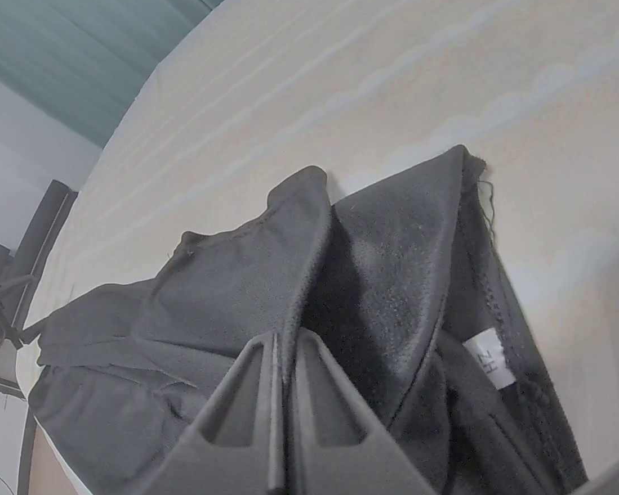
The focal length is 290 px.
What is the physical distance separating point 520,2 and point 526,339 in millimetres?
192

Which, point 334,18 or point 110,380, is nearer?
point 110,380

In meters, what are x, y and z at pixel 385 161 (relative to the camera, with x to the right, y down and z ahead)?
(0.042, -0.045, 0.152)

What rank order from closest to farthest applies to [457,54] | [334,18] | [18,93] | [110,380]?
[457,54] < [110,380] < [334,18] < [18,93]

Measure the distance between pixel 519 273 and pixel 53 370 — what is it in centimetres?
49.4

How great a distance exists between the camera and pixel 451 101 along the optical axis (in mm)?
137

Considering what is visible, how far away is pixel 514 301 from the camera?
0.310ft

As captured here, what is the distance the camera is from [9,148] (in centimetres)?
139.9

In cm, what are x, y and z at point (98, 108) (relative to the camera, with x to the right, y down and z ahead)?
(-155.5, -96.0, 164.2)

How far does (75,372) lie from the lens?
26.1 centimetres

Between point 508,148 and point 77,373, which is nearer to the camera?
point 508,148

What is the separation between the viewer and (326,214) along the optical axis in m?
0.139

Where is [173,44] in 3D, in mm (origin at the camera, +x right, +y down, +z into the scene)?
(-764, -1126, 1279)

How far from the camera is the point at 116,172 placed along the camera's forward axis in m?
0.594

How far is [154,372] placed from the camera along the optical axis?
0.181 m

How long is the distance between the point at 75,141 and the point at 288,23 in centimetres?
243.6

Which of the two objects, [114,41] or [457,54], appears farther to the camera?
[114,41]

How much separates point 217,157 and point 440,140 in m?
0.219

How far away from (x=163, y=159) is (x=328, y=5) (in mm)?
318

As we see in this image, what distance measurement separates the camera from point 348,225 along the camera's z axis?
0.131 m

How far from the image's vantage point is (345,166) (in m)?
0.168

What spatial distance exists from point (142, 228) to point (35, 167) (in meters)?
2.280

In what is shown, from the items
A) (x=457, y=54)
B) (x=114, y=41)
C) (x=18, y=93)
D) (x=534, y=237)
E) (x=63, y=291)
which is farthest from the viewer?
(x=18, y=93)
